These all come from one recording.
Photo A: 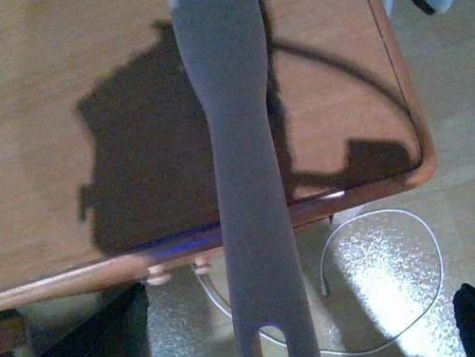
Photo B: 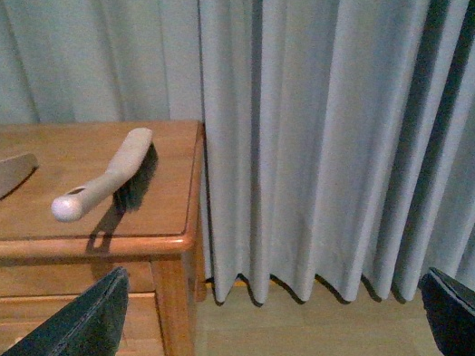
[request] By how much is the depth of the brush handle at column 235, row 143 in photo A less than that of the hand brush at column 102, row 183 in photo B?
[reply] 0.20 metres
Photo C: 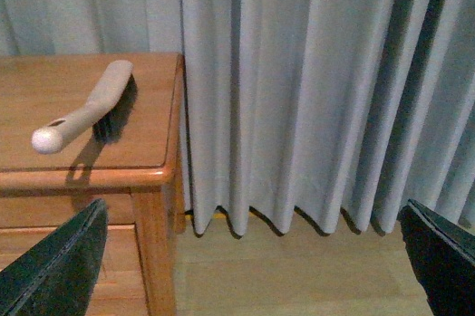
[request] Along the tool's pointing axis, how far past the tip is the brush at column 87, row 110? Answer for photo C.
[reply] 0.25 metres
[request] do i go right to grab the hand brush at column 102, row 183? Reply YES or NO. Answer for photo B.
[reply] NO
